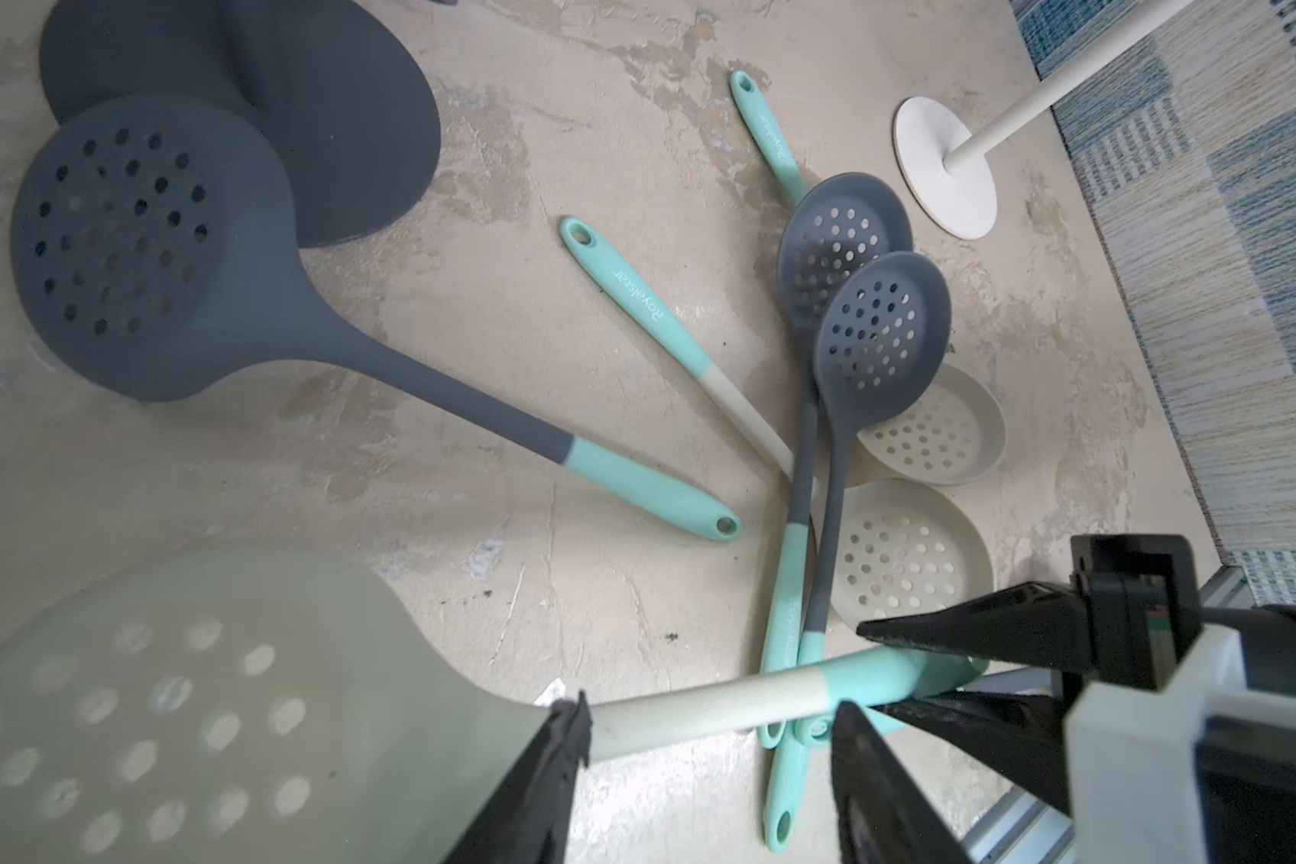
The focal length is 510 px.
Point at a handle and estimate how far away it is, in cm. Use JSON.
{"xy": [598, 257], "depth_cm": 28.3}
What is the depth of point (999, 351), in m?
0.470
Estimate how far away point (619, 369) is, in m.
0.284
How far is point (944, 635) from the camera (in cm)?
19.0
